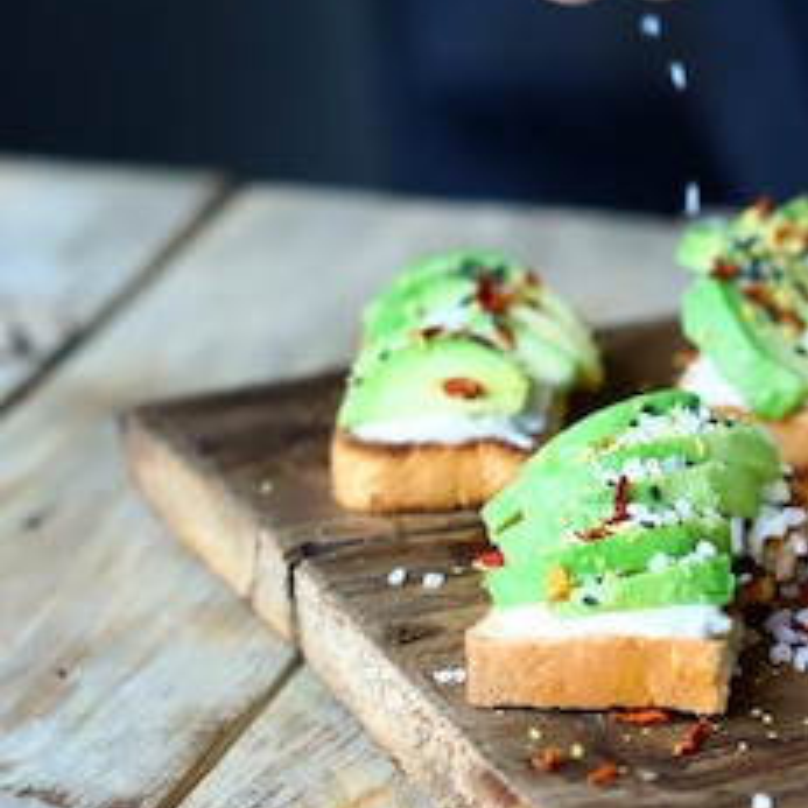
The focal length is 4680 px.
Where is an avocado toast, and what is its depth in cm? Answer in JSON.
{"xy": [627, 561], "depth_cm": 78.1}
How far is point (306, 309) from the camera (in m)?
1.01
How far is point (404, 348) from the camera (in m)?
0.86
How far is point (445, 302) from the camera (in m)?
0.88
